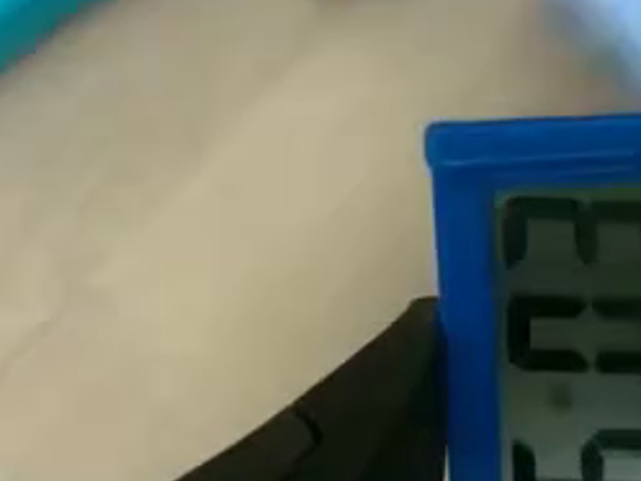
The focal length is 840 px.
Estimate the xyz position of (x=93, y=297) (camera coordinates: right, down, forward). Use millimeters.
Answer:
(-38, 10, 158)

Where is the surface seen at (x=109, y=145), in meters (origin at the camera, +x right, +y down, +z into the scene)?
(-0.036, -0.017, 0.156)

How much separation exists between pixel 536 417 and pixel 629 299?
0.017 metres

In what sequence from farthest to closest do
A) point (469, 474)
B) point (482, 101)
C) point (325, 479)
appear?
point (482, 101) → point (469, 474) → point (325, 479)

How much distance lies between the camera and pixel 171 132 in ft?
0.503

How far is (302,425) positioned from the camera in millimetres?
73

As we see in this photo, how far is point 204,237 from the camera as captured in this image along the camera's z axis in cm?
15.3

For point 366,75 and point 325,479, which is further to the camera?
point 366,75

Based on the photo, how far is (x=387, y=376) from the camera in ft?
0.272

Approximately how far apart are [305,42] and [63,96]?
44 mm

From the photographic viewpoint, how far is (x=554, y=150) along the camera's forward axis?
8.5 centimetres

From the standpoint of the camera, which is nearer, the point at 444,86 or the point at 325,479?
the point at 325,479

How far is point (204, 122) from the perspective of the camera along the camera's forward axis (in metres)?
0.152

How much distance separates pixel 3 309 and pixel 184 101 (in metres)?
0.049

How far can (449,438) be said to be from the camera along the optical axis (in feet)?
0.299

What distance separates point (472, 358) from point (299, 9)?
0.265 feet

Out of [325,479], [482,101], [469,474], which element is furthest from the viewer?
[482,101]

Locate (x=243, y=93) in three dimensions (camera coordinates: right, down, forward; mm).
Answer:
(-13, -26, 150)

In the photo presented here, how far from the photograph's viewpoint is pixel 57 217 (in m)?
0.159

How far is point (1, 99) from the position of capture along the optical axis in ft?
0.525

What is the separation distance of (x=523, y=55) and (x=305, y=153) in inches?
1.64
